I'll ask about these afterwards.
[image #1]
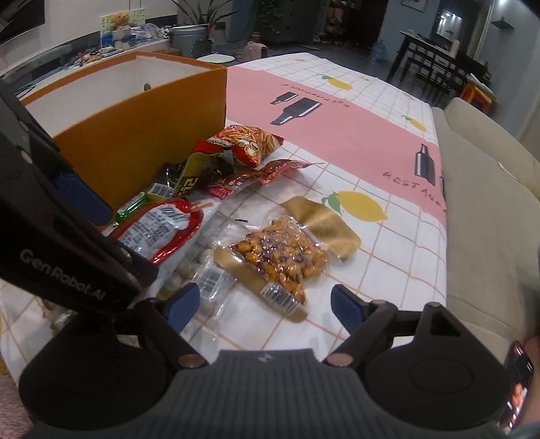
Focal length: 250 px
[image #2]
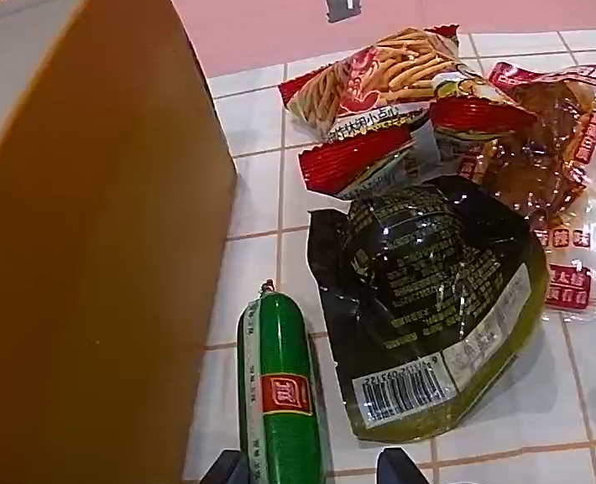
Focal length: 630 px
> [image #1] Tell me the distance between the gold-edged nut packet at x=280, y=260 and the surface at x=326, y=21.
Looks like 512.1 centimetres.
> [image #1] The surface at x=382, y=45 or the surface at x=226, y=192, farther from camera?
Looks like the surface at x=382, y=45.
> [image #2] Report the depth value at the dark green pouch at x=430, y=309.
Roughly 17.6 centimetres from the viewpoint.
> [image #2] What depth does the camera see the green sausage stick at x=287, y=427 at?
Somewhere near 16.2 centimetres.
